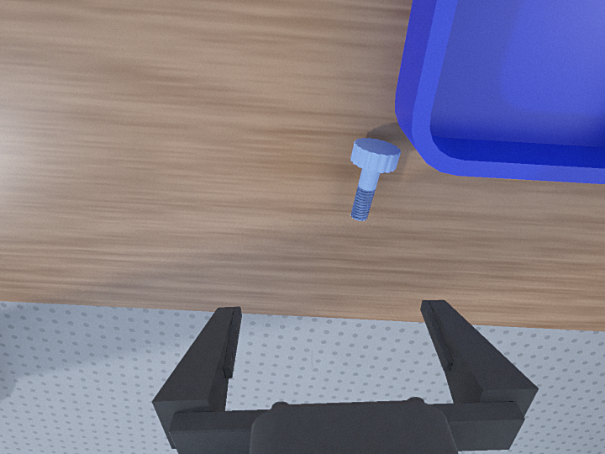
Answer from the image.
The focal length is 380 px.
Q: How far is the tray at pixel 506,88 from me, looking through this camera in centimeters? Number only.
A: 14.8
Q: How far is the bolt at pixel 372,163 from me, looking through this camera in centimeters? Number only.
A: 14.8
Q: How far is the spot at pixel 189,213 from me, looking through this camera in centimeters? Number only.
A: 18.1
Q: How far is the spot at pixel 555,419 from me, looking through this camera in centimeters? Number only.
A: 27.3
